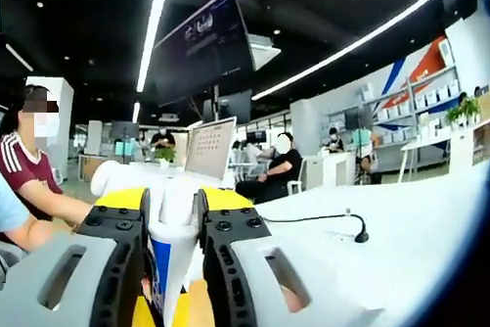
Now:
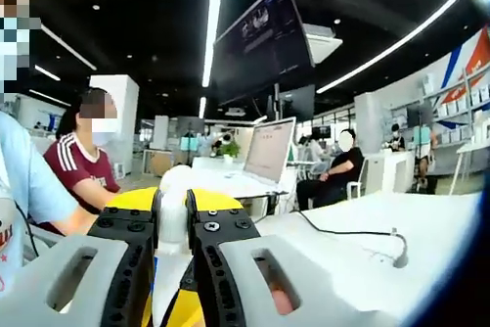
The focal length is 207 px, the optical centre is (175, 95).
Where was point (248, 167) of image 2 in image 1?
[190, 168]
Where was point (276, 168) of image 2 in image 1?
[218, 167]
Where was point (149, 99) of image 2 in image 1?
[83, 103]
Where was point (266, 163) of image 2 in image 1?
[208, 163]
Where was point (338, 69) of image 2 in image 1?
[275, 76]
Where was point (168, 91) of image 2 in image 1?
[103, 96]
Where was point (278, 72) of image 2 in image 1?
[219, 74]
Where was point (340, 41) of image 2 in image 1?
[279, 50]
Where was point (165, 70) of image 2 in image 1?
[101, 74]
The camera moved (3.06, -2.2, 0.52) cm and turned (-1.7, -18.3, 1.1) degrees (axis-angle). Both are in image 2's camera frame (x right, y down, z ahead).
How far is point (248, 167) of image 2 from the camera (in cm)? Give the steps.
Same point in image 1: (190, 168)
Lens distortion: too large to triangulate
Depth ≈ 83.0 cm
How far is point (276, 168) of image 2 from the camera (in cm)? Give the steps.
Same point in image 1: (218, 167)
Lens distortion: too large to triangulate
Depth ≈ 60.5 cm
